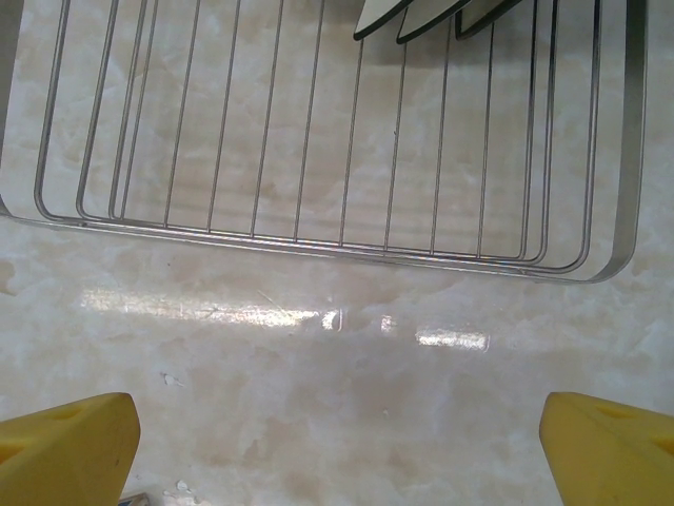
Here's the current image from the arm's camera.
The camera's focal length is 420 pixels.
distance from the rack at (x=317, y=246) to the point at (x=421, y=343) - 100 mm
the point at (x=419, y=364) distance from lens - 286 mm
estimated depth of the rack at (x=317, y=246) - 298 mm
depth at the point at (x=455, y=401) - 283 mm
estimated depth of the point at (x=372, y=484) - 279 mm
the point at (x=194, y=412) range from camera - 291 mm
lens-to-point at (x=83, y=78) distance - 322 mm
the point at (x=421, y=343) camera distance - 288 mm
